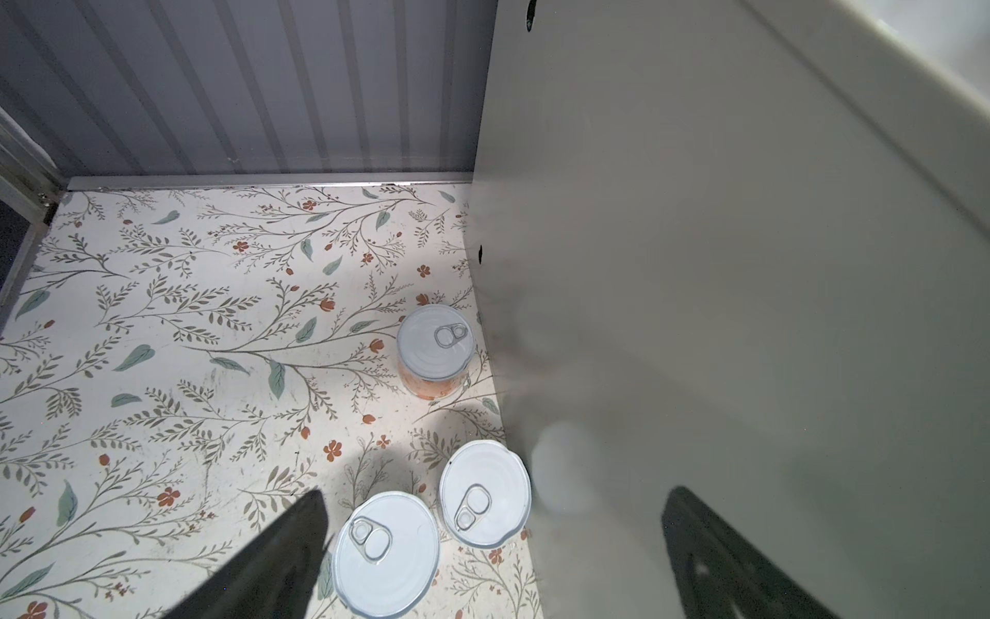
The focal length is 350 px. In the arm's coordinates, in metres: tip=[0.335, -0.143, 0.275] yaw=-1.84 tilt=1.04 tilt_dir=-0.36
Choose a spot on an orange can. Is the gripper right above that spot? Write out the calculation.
Orange can: at (434, 348)
Spot straight below the gripper: (449, 534)
Gap right in the picture ~ -0.023 m
Gap up in the picture ~ 0.141 m
Picture right, in the arm's axes = (cos(yaw), sin(yaw)) = (cos(-1.84), sin(-1.84)) = (-0.266, -0.964)
Picture up, in the arm's axes = (-sin(yaw), cos(yaw)) = (0.964, -0.266)
Move = gap right * picture right + gap up * picture up = -0.023 * (-0.266, -0.964) + 0.141 * (0.964, -0.266) = (0.142, -0.015) m
New position = tip + move = (0.335, -0.143) + (0.142, -0.015) = (0.477, -0.158) m
Length of the move = sqrt(0.142**2 + (-0.015)**2) = 0.143 m
Lined up (within 0.02 m)? 0.143 >= 0.02, so no
